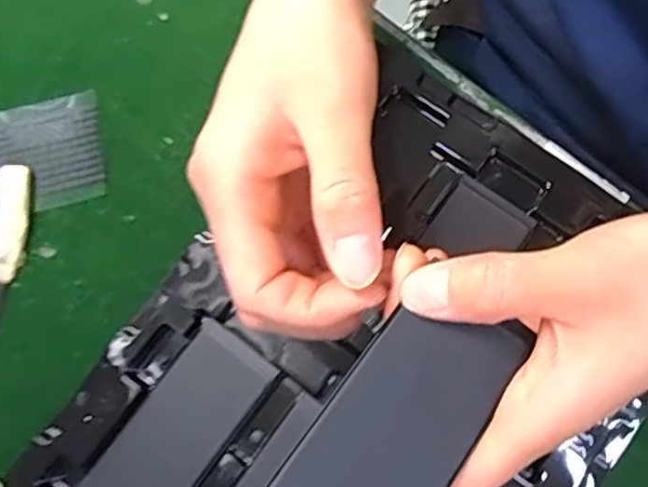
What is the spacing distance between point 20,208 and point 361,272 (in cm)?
22.5

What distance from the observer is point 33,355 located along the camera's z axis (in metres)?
0.35

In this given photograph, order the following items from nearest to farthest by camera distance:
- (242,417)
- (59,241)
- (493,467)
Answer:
(493,467)
(242,417)
(59,241)

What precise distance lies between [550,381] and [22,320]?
0.887 feet

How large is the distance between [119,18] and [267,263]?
0.23 m

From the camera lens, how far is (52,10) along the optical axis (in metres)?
0.39

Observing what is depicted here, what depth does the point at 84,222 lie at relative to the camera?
1.165ft

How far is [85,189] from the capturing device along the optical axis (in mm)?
358

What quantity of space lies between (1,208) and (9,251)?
0.074 ft

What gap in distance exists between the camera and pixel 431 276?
200 millimetres

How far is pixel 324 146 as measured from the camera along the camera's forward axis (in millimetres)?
203

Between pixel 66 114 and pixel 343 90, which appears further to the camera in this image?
pixel 66 114

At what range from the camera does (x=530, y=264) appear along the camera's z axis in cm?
18.4

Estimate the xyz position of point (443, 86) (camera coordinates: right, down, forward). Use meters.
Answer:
(0.064, -0.082, 0.330)

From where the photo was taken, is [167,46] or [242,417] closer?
[242,417]

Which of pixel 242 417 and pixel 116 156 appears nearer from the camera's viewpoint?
pixel 242 417

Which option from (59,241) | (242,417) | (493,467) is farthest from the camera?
(59,241)

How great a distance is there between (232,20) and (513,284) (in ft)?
0.83

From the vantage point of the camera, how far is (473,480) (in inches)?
7.60

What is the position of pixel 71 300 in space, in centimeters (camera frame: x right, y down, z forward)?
(-12.2, 2.7, 34.8)

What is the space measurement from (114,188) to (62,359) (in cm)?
8.8

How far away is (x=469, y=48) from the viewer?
0.38 metres

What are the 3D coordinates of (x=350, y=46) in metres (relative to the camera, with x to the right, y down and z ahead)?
(0.010, -0.065, 0.214)
